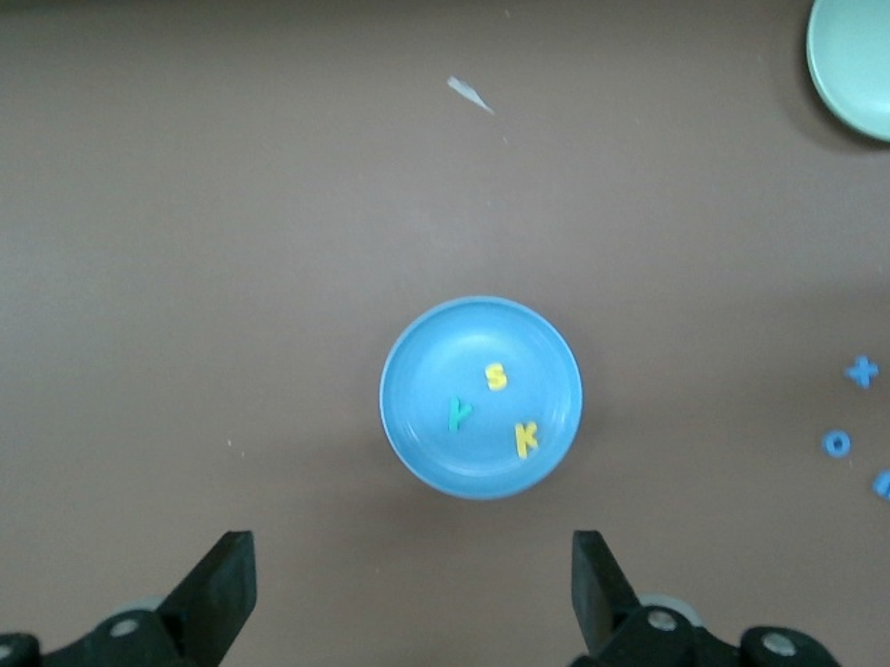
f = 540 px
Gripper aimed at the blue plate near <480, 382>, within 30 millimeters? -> no
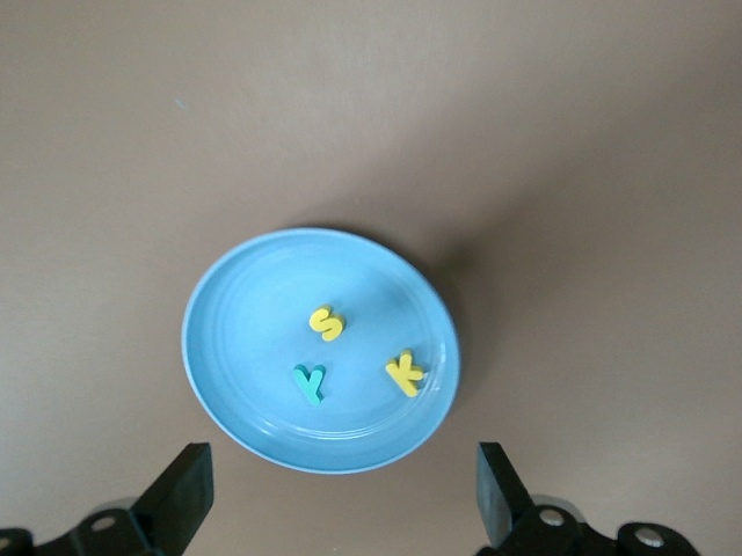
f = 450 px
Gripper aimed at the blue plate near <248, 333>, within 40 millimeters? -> no
